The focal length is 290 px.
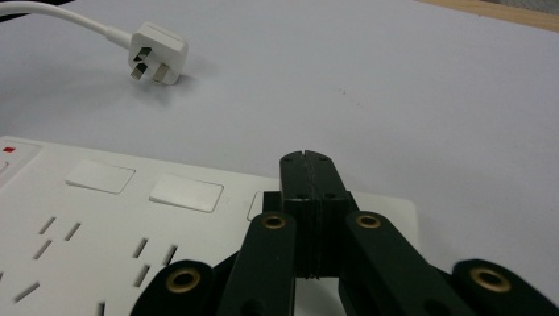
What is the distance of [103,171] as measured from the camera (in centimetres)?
13.1

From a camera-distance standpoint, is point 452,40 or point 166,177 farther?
point 452,40

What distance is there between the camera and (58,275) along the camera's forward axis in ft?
0.331

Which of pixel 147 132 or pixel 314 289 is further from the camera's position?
pixel 147 132

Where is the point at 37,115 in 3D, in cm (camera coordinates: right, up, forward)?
(-17.6, 3.1, 20.7)

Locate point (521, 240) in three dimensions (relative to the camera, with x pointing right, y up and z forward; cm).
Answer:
(10.3, -3.5, 12.1)

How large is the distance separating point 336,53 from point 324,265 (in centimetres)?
19.9

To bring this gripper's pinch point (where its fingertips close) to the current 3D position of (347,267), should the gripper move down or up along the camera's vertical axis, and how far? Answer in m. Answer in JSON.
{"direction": "down", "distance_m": 0.020}

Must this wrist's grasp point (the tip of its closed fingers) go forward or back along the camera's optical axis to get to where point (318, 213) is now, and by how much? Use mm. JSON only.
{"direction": "back", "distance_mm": 38}

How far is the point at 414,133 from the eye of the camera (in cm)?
16.8

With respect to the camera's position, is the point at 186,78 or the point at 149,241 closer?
the point at 149,241

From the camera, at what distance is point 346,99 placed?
194 mm

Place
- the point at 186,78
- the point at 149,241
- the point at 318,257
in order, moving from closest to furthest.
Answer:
1. the point at 318,257
2. the point at 149,241
3. the point at 186,78

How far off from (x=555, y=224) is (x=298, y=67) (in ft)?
0.576

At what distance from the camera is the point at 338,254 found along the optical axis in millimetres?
74

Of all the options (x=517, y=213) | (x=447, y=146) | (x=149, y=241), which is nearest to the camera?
(x=149, y=241)

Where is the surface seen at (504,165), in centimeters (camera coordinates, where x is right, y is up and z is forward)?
(11.7, -0.4, 14.8)

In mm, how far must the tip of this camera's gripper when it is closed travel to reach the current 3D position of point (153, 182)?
66

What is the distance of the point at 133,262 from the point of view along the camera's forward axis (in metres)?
0.102

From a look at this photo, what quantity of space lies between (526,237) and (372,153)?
0.076m

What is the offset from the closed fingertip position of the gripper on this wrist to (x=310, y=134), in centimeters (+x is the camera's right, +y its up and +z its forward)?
(1.0, 2.0, 6.1)

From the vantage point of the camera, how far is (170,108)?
7.92 inches

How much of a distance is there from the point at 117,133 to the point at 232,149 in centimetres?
8.1

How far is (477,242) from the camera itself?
0.122 meters

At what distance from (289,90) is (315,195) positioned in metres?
0.142

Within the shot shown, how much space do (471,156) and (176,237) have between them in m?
0.153

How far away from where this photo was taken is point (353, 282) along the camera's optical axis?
0.213 ft
